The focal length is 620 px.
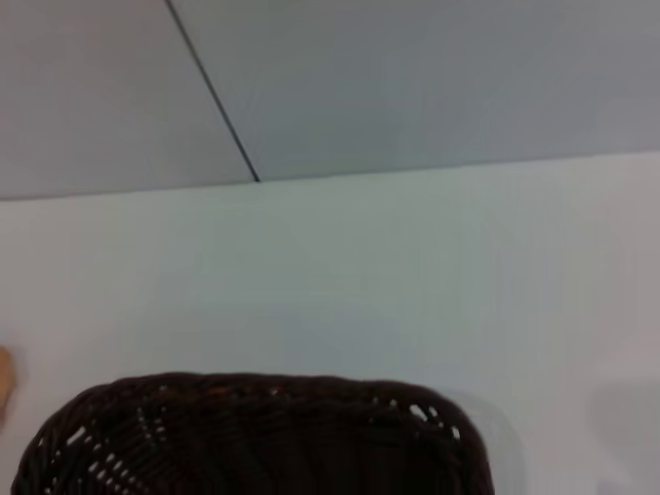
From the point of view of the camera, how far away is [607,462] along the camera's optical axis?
0.312 meters

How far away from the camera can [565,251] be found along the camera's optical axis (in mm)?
389

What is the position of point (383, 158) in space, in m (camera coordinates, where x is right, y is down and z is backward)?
(0.033, -0.065, -0.445)

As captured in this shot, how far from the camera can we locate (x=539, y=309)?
369 millimetres

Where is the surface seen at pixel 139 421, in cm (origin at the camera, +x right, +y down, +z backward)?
(-9.8, 8.6, -31.4)

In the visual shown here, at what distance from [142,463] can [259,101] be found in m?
0.231

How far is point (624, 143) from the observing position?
16.19 inches

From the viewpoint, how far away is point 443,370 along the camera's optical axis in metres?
0.359

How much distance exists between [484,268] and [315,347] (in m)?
0.117

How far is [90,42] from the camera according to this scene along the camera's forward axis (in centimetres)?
39.0

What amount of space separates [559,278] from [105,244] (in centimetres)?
33.4

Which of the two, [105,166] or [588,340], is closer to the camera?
[588,340]

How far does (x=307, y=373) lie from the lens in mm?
378

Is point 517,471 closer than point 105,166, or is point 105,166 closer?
point 517,471

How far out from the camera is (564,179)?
0.419 m

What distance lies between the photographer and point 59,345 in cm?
43.6

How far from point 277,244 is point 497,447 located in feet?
0.663

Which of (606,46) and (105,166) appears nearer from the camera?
(606,46)

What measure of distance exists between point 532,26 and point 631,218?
138mm

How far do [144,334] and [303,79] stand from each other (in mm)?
200

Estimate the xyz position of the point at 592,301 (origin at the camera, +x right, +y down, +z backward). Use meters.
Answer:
(0.148, 0.031, -0.365)
